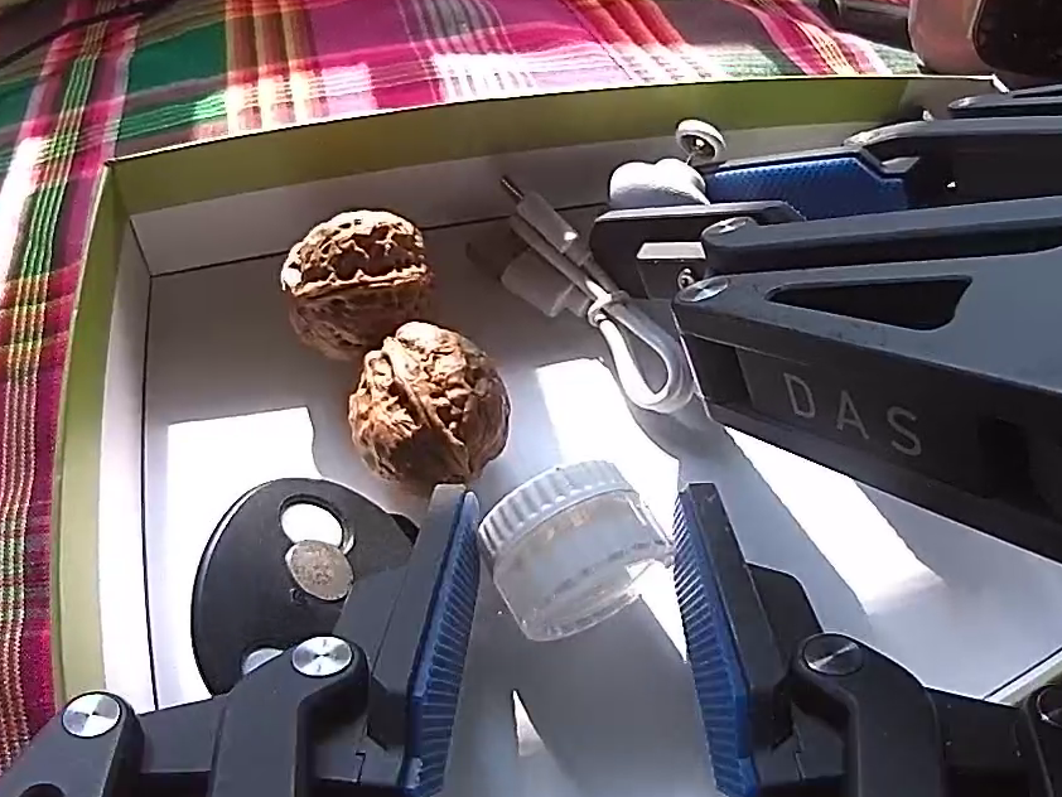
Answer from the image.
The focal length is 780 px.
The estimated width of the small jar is 25 mm.
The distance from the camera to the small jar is 110 mm.
